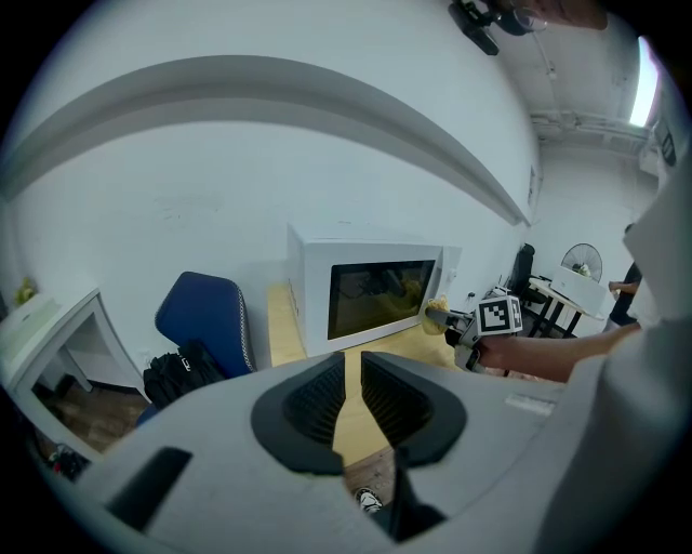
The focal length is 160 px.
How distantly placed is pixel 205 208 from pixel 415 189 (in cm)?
92.2

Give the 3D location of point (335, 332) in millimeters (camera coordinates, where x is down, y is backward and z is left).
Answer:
(120, -324, 30)

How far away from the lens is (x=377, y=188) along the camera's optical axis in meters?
0.67

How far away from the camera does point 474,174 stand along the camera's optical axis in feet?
2.97

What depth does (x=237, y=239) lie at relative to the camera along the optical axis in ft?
1.66

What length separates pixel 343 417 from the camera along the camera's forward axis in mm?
223

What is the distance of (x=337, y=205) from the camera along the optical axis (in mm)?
627

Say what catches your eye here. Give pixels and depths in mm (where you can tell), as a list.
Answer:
- white desk [42,335]
- microwave [368,299]: 327 mm

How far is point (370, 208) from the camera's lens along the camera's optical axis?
69.4 cm

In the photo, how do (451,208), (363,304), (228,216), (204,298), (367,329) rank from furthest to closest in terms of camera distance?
(451,208) > (228,216) > (204,298) > (367,329) > (363,304)

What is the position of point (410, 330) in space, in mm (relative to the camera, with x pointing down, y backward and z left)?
(164, -451, -176)

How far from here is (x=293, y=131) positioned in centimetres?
44.8

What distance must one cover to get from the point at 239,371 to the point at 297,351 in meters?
0.25

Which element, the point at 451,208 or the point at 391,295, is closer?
the point at 391,295

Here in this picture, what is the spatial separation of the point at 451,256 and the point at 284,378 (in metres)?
0.46

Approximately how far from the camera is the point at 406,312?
408mm

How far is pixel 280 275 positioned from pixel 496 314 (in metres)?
0.67
